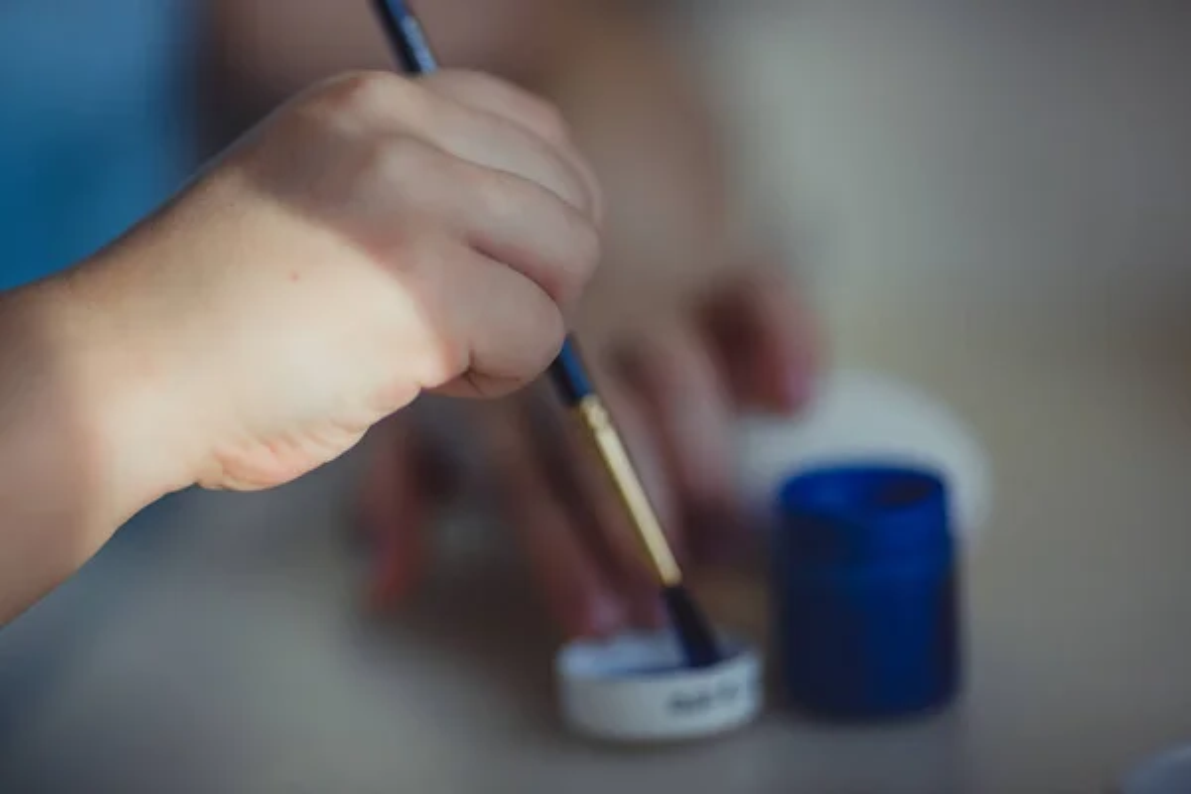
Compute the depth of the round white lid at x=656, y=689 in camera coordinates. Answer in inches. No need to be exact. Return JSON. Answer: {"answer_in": 19}
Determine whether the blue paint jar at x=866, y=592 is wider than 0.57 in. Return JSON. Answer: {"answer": true}
